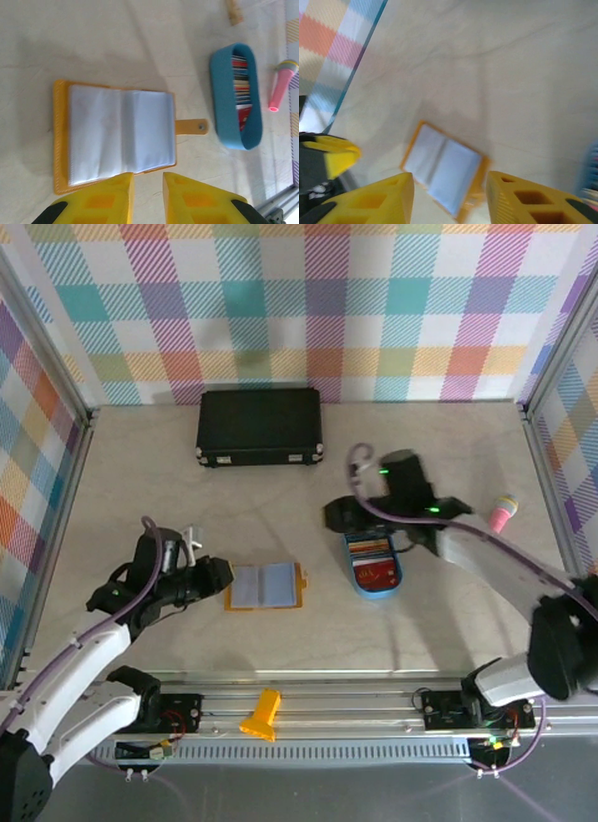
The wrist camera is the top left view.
Q: Are my fingertips within 0.2 m of the credit cards near (240, 83)? Yes or no?
A: No.
